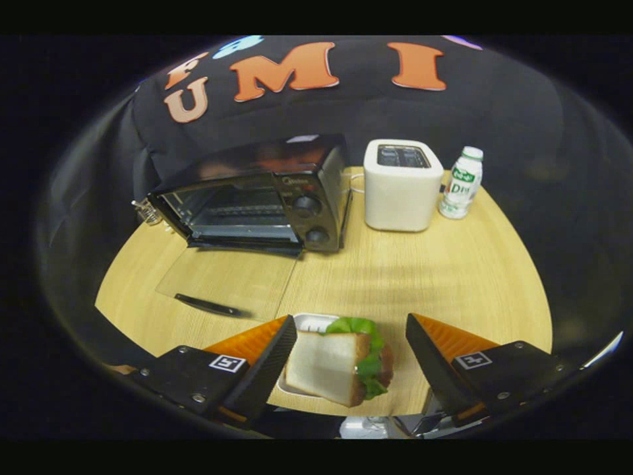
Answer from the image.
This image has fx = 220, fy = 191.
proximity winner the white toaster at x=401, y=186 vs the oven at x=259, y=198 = white toaster
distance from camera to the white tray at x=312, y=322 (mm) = 259
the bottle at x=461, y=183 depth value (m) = 0.305
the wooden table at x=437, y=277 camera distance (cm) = 29.3
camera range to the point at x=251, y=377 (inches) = 2.8
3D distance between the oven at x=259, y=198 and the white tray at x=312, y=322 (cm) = 32.5
